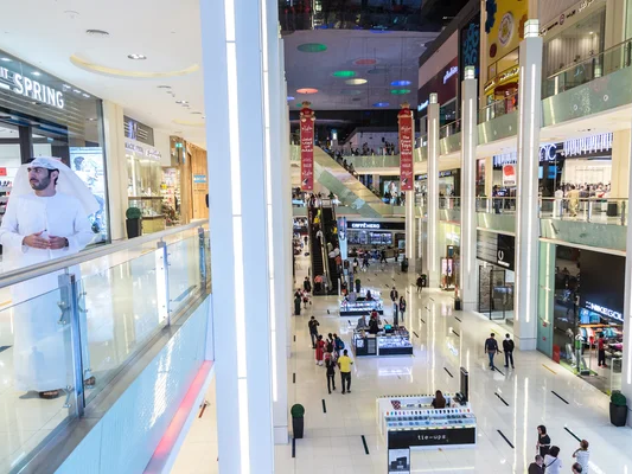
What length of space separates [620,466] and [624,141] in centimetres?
965

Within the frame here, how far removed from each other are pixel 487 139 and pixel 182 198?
17.4 meters

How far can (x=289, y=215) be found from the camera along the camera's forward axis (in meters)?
17.8

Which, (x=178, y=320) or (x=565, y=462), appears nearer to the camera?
(x=178, y=320)

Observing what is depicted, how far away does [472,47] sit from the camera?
2305 centimetres

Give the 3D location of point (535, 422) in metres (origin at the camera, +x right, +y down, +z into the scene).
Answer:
(4.30, 3.64, 9.08)

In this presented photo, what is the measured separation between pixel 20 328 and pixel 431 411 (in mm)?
7956

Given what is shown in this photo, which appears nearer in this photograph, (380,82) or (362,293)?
(362,293)

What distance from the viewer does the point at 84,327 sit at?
2.30 m

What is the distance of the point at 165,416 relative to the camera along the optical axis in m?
3.37

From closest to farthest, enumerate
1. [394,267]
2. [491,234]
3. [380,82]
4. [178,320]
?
[178,320] → [491,234] → [394,267] → [380,82]

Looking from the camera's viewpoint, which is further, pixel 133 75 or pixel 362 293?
pixel 362 293

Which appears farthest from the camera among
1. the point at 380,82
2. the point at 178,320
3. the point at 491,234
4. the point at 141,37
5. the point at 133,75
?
the point at 380,82

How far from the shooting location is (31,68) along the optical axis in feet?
36.4

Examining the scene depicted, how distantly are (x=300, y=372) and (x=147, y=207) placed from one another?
1098cm

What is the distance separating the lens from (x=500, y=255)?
16.6m

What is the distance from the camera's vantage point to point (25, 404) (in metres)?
1.86

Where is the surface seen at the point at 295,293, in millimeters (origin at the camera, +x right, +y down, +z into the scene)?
(-826, 2310, 19019)

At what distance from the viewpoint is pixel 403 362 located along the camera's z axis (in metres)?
12.7

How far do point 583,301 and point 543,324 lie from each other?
1508mm

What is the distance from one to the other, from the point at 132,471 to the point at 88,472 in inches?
22.7

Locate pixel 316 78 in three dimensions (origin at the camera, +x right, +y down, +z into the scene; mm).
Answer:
(1, -13557, 39719)

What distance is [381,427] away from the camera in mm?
8878
